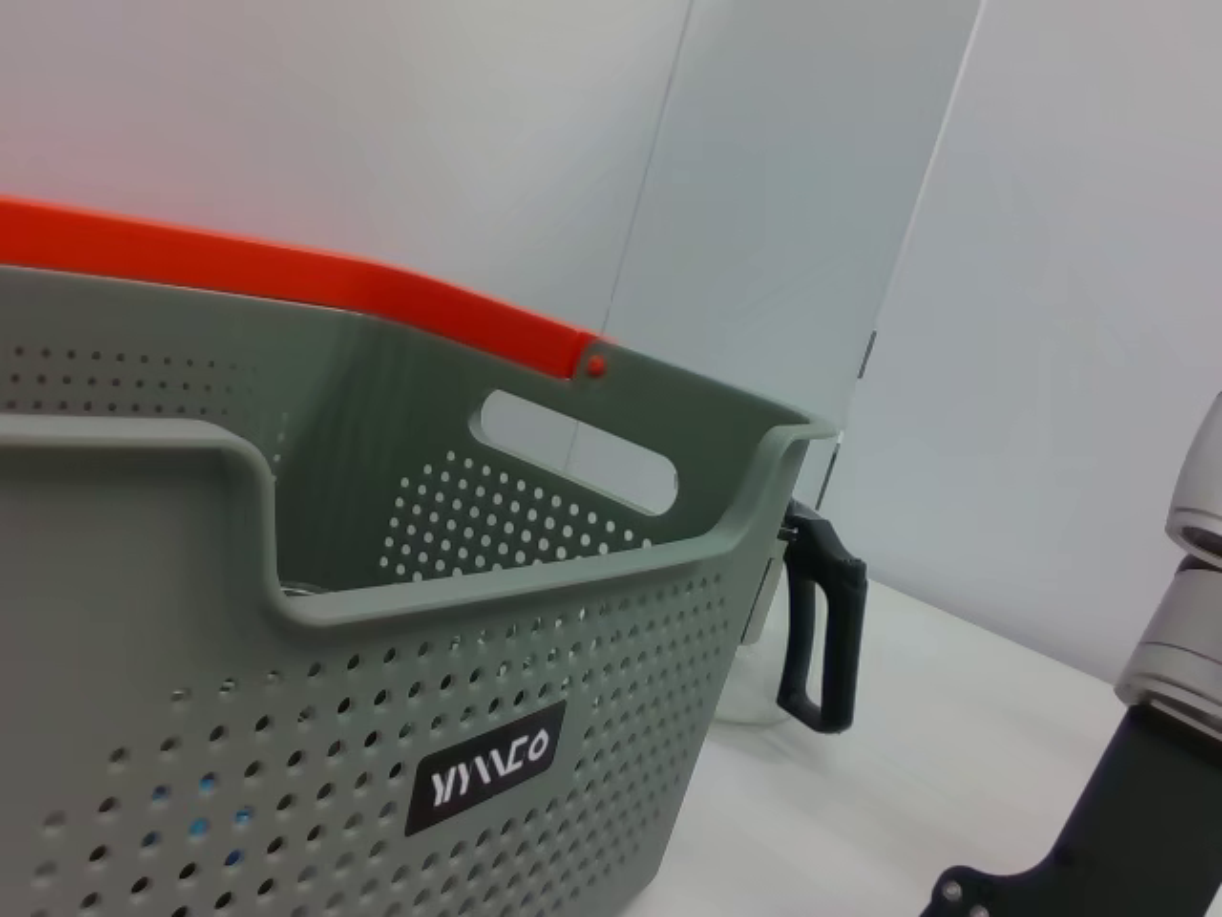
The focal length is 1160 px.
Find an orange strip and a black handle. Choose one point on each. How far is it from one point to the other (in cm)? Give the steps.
Orange strip: at (48, 237), depth ≈ 42.3 cm
Black handle: at (816, 558), depth ≈ 59.9 cm
Offset across the image ≈ 33.6 cm
Depth offset = 59.9 − 42.3 = 17.6 cm
Distance = √(offset across the image² + depth offset²) = √(33.6² + 17.6²) = 37.9 cm
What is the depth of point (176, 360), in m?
0.48
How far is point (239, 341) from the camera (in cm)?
49.7
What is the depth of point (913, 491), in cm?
101.0
